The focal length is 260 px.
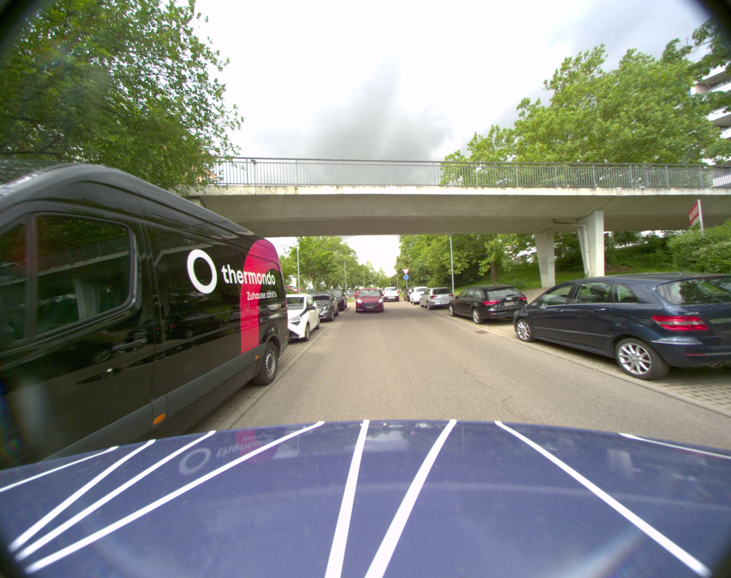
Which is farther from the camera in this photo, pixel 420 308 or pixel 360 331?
pixel 420 308

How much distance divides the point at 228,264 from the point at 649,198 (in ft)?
60.8

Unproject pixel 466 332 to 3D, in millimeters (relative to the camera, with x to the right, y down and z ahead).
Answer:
(3526, 1441, 9109)

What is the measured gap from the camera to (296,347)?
7595 millimetres

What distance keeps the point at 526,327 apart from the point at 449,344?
1981 millimetres

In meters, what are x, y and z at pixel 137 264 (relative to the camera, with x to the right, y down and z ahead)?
(-1.75, -0.21, 1.96)

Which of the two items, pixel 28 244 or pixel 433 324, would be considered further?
pixel 433 324

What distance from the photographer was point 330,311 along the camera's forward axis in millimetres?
12225

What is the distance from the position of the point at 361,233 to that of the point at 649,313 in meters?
12.3

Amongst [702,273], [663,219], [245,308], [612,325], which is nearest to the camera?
[245,308]

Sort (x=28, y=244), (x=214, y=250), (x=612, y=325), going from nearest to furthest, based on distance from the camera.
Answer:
(x=28, y=244), (x=214, y=250), (x=612, y=325)

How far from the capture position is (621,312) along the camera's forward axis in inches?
165

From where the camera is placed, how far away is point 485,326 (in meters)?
9.87

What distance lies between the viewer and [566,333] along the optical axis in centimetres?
511

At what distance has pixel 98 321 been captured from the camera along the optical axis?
1633 mm

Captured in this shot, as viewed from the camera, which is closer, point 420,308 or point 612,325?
point 612,325

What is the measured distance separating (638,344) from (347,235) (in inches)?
501

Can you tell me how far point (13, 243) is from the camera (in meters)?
1.32

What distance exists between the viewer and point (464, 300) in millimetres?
10999

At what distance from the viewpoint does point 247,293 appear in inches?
145

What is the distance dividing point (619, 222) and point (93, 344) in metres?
23.0

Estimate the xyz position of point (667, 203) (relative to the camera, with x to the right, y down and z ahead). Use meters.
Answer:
(15.18, -4.43, 12.97)

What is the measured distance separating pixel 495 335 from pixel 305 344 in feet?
19.6
